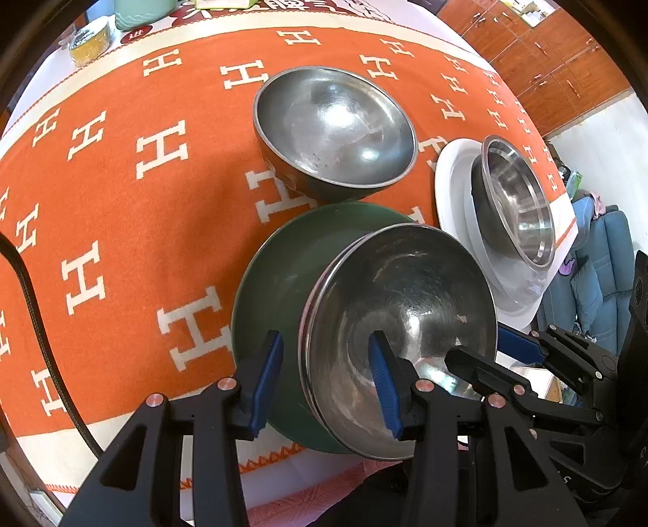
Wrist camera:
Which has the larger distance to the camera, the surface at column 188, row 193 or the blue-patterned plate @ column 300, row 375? No blue-patterned plate in view.
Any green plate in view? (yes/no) Yes.
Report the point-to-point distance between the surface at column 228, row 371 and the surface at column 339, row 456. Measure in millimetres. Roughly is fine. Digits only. 111
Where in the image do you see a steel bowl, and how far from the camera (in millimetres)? column 405, row 316, 154mm
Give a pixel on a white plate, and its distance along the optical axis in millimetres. column 454, row 183, 205mm
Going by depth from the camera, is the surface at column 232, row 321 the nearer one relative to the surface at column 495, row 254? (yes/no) Yes.
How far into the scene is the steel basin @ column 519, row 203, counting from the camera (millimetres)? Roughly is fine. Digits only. 224
